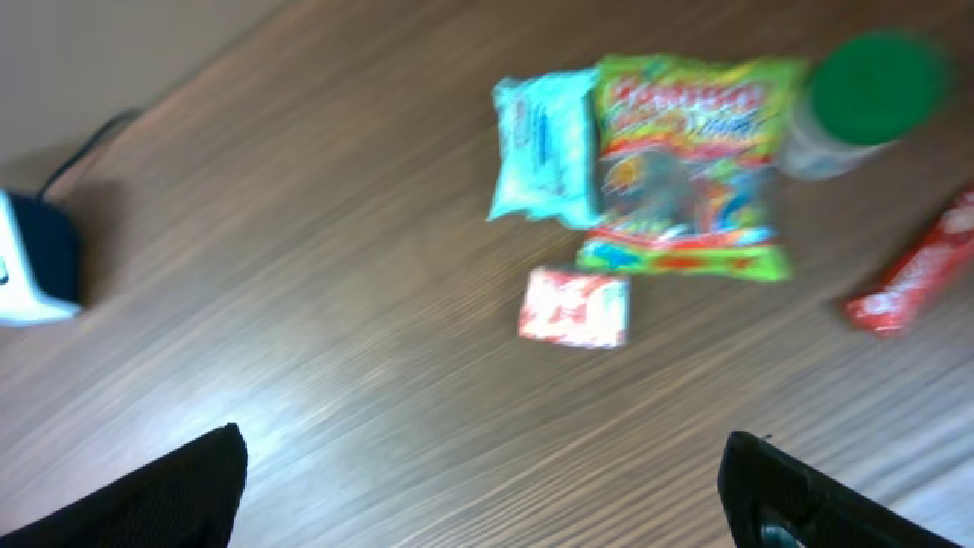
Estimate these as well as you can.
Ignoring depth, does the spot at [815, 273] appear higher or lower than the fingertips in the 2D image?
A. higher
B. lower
A.
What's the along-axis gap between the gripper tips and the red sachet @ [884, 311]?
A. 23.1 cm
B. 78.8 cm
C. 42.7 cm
A.
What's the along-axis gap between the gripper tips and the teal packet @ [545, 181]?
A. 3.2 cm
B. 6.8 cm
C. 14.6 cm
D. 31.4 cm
D.
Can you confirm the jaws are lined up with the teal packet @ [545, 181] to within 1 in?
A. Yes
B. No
B.
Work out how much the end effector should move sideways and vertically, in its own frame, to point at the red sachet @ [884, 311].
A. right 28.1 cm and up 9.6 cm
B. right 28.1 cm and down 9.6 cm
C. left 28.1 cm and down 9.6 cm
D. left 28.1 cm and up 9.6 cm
B.
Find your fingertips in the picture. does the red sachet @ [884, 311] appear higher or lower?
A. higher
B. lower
A.
